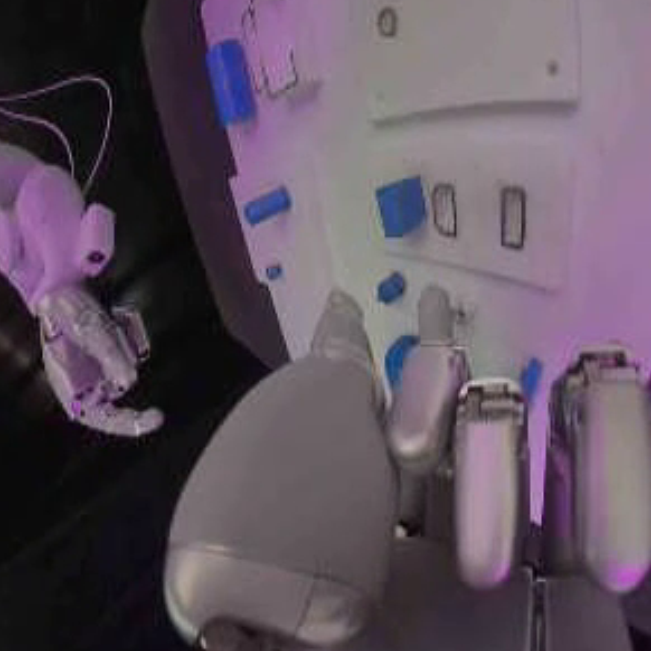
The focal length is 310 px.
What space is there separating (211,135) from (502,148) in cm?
32.9

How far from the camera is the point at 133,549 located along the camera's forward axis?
68.5cm

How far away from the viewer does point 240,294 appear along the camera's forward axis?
461mm

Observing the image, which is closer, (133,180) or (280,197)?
(280,197)

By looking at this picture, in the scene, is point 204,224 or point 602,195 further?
point 204,224

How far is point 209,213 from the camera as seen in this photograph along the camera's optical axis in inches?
16.70

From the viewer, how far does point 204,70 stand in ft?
0.95

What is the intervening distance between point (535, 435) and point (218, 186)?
399 millimetres

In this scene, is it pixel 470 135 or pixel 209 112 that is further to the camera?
pixel 209 112

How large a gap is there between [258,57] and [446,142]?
156mm

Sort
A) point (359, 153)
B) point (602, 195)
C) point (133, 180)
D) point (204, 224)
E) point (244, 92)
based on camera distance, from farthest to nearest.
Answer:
point (133, 180)
point (204, 224)
point (244, 92)
point (359, 153)
point (602, 195)

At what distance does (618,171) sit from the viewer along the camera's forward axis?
0.259ft

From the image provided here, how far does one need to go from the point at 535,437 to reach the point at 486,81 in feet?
0.55

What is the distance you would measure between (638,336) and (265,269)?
13.12 inches

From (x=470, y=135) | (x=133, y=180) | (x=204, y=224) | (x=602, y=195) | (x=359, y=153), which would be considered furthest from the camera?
(x=133, y=180)

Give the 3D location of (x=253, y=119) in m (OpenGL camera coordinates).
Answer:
(-0.067, 0.147, -0.250)

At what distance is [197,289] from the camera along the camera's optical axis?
1113 mm

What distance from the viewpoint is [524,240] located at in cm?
12.0

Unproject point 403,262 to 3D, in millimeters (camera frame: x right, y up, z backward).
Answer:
(50, 33, -193)

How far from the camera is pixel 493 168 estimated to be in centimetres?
12.0

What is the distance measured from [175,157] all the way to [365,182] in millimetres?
399

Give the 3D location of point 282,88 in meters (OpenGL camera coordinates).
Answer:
(-0.031, 0.126, -0.182)

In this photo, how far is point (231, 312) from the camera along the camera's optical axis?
1.753 feet
